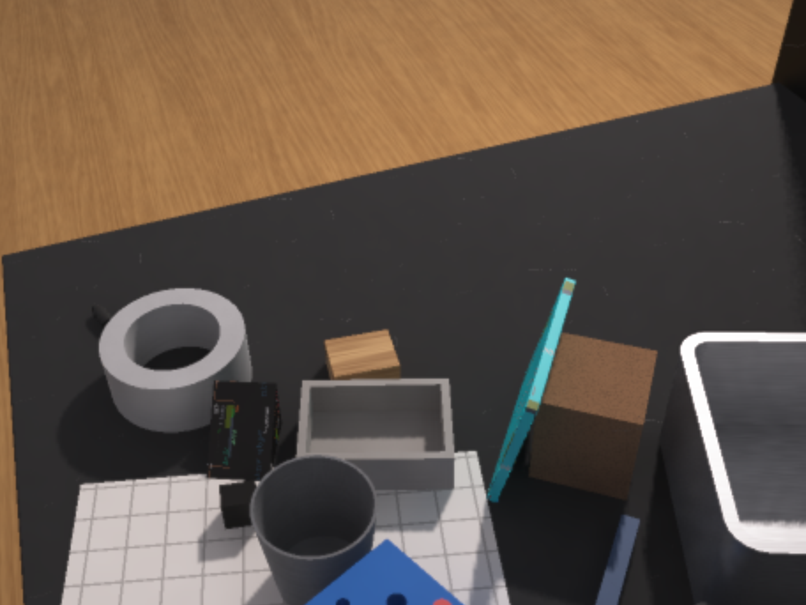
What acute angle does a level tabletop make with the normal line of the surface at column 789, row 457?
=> 90°
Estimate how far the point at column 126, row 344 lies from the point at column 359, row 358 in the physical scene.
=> 184 mm
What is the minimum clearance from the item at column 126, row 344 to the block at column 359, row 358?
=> 61 mm
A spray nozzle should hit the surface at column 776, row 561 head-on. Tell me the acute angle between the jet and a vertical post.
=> 89°
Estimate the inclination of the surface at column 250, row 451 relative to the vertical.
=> 52°
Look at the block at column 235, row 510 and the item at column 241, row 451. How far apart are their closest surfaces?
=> 18 mm
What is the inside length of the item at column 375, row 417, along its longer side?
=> 97 mm
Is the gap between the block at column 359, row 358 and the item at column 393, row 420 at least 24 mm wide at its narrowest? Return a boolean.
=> false
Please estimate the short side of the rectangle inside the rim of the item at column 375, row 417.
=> 64 mm
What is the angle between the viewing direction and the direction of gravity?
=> 48°
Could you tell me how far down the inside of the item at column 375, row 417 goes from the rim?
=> 28 mm
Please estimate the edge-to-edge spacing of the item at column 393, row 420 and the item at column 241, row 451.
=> 18 mm
